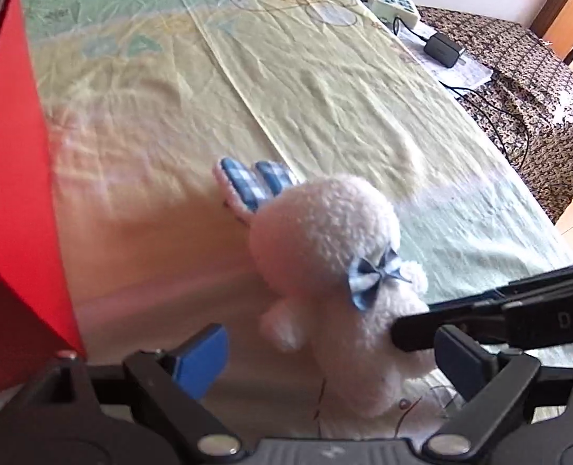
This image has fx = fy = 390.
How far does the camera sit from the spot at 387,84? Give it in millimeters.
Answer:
Approximately 364 mm.
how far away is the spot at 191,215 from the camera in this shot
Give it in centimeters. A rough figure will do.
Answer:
Roughly 25 cm from the viewpoint.
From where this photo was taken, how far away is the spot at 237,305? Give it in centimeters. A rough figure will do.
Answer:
Estimated at 22 cm.
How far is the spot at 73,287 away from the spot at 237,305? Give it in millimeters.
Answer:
They're about 100 mm apart.
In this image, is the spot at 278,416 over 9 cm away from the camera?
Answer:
Yes.
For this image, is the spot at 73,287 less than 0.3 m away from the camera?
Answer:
Yes.
